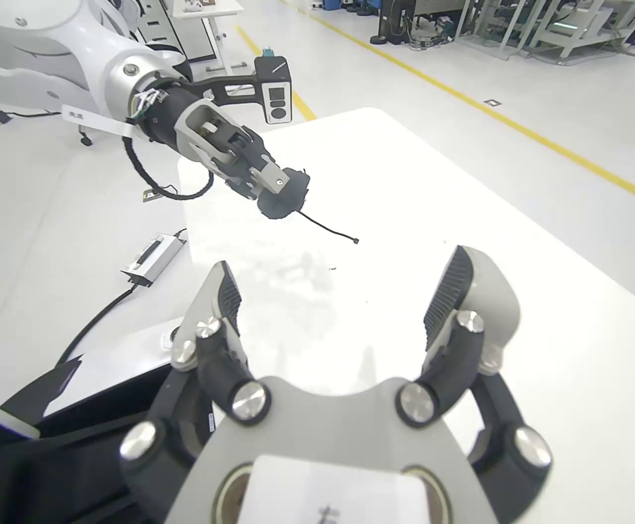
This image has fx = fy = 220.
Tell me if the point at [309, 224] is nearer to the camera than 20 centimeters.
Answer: No
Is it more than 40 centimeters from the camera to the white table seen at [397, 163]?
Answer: Yes
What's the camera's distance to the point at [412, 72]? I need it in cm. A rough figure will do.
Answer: Looks like 260 centimeters.
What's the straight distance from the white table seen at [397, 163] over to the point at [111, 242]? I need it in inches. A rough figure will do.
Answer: I get 63 inches.
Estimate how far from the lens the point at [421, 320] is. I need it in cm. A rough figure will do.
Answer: The point at [421, 320] sits about 32 centimeters away.
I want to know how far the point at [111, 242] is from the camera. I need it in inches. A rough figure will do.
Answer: It's roughly 49 inches from the lens.
